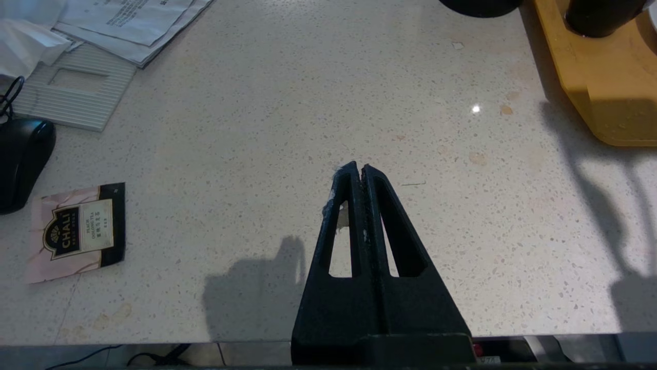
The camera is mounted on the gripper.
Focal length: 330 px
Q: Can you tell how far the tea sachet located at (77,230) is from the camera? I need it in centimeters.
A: approx. 34.7 centimetres
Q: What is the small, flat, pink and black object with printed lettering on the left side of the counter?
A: It is a sachet labelled as chai.
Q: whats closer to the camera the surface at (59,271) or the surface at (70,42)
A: the surface at (59,271)
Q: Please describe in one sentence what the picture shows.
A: A black gripper extends over a pale speckled countertop on which there are a computer mouse, a small packet, some papers and part of a yellow tray.
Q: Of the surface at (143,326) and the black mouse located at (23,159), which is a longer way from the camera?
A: the black mouse located at (23,159)
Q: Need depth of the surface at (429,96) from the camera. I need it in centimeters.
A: approx. 40.2 centimetres
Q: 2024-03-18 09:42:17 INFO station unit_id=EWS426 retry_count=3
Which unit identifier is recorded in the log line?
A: EWS426
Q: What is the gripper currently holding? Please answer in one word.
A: Nothing
